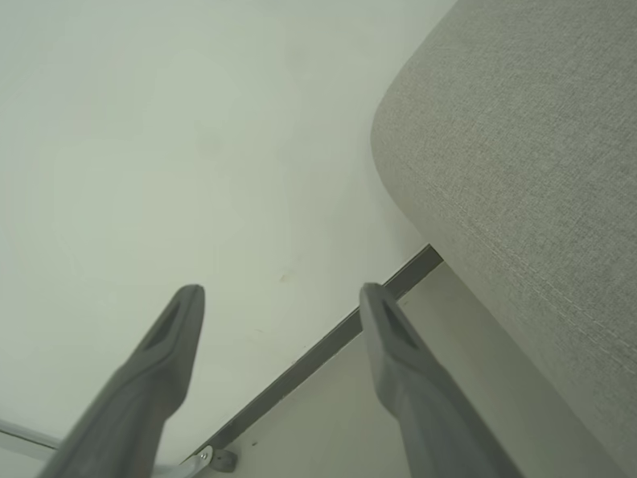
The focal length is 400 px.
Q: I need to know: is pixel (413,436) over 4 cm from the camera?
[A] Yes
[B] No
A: [A]
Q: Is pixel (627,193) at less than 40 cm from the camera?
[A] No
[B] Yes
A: [B]
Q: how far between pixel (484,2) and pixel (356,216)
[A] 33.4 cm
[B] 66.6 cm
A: [A]
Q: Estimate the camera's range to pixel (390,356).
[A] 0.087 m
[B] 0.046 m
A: [A]
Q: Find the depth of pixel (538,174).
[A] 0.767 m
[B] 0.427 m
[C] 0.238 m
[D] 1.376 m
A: [C]
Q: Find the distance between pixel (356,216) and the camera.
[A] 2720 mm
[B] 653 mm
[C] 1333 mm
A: [B]
